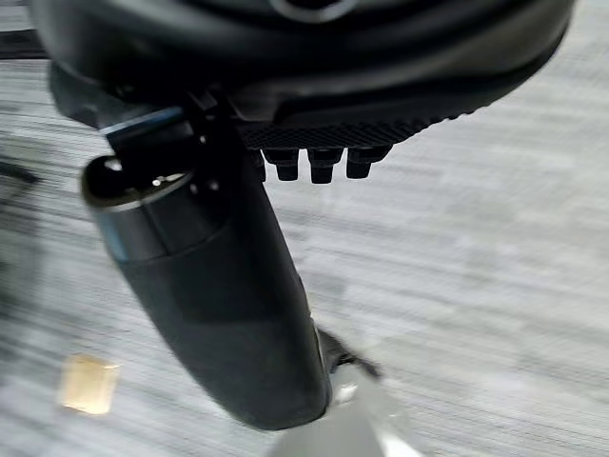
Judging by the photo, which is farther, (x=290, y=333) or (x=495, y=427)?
(x=495, y=427)

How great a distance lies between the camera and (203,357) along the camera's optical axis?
0.235 ft

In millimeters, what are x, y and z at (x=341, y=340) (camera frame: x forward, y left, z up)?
(599, -78, -215)

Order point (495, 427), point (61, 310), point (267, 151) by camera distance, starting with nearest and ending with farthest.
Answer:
point (267, 151) < point (495, 427) < point (61, 310)

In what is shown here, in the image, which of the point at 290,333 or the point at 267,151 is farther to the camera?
the point at 267,151

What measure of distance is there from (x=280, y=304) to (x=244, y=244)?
0.065ft

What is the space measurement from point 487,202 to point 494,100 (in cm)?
64.1

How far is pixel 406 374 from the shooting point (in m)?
0.56

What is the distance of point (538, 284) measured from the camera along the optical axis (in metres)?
0.55

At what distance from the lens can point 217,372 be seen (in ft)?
0.25

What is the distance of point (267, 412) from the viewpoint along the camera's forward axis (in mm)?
88

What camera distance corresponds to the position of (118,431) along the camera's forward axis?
0.64 meters

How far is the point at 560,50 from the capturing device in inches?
24.52

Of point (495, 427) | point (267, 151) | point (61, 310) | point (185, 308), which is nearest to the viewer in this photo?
point (185, 308)

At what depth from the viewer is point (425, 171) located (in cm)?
63.2

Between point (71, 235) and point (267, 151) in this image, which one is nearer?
point (267, 151)

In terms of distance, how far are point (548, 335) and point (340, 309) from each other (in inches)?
15.29

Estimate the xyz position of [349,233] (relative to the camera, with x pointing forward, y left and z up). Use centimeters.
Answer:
(63.7, -10.2, 0.9)

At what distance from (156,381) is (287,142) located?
745 millimetres

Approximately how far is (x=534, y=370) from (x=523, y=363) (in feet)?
0.07

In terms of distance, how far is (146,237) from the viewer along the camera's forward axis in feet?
0.18

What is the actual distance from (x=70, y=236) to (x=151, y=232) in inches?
37.34

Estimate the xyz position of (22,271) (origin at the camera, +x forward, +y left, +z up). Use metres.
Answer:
(0.792, 0.782, -0.095)
